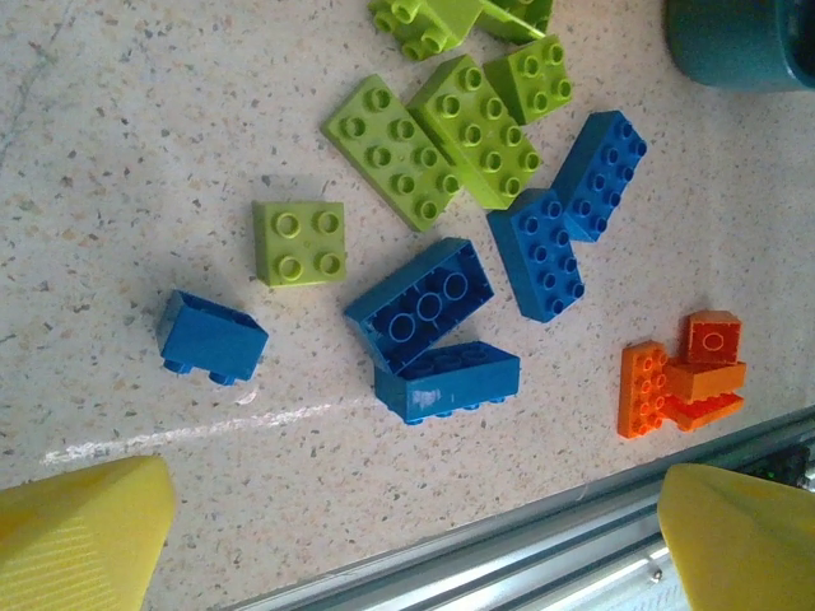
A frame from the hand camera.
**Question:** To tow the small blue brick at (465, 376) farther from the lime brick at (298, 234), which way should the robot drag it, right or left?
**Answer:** right

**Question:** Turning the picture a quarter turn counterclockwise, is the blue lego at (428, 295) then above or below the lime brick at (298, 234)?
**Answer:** above

